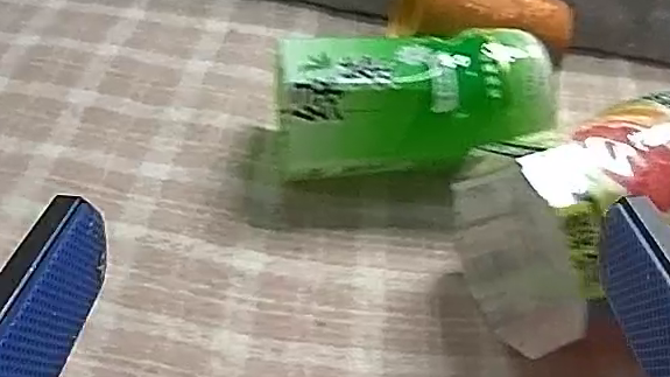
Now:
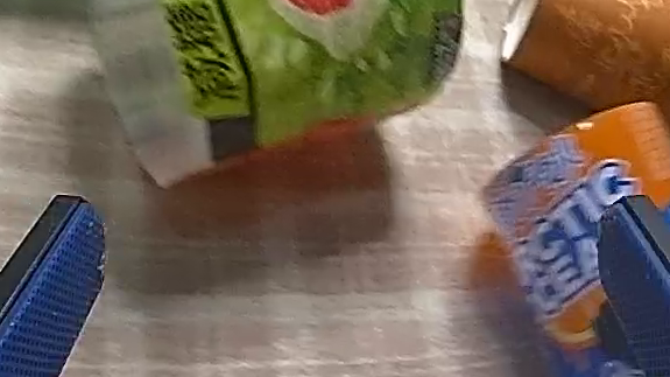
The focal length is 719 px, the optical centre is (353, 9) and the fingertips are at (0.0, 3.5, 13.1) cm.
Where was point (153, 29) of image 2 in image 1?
[505, 234]
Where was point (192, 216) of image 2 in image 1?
out of view
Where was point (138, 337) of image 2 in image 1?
out of view
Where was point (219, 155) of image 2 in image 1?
[588, 329]
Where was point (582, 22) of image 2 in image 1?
out of view
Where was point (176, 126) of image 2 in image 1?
[529, 309]
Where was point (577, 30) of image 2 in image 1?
out of view
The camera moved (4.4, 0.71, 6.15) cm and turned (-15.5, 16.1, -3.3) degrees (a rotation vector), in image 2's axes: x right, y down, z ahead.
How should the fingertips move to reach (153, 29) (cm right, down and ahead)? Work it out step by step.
Match in image 1: (505, 234)
Lens distortion: too large to triangulate
Depth by eye ≈ 17.5 cm
Right of the camera = (x − centre x) × depth ÷ focal length = (153 − 353) × 17.5 ÷ 719 = -4.9 cm
Down from the camera = (y − centre y) × depth ÷ focal length = (29 − 9) × 17.5 ÷ 719 = 0.5 cm
Offset = (right, down, depth) − fingertips = (-4.9, 0.5, 17.5) − (0.0, 3.5, 13.1) = (-4.9, -3.0, 4.4) cm
Between the fingers? no
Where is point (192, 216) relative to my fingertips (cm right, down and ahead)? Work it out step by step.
Match in image 1: out of view, so can't triangulate
Depth by eye ≈ 21.1 cm
Right of the camera ≈ -4.9 cm
Down from the camera ≈ 6.4 cm
Offset = (right, down, depth) − fingertips = (-4.9, 6.4, 21.1) − (0.0, 3.5, 13.1) = (-4.9, 2.9, 8.0) cm
Between the fingers? no
